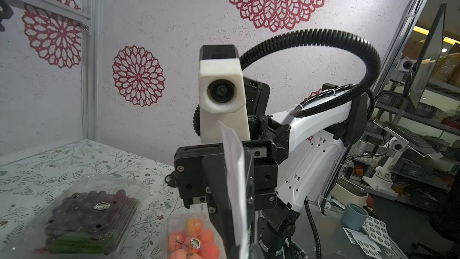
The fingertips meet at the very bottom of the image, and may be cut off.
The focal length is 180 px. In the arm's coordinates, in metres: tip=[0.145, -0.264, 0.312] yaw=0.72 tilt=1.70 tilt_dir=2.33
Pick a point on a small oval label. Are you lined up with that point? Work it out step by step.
Small oval label: pixel (101, 205)
Going straight down, the gripper lands: below the image
Offset right in the image ≈ -0.254 m
Offset up in the image ≈ 0.248 m
Image right, in the arm's axes = (cos(yaw), sin(yaw)) = (cos(0.72), sin(0.72)) = (0.752, 0.659)
Image up, in the arm's axes = (-sin(yaw), cos(yaw)) = (-0.659, 0.752)
Move = offset right · image right + offset up · image up = -0.254 · (0.752, 0.659) + 0.248 · (-0.659, 0.752) = (-0.354, 0.019) m
Goal = tip + move = (0.145, -0.264) + (-0.354, 0.019) = (-0.209, -0.245) m
Distance to move = √((-0.354)² + 0.019²) = 0.355 m
Lined up (within 0.02 m)? 0.355 ≥ 0.02, so no
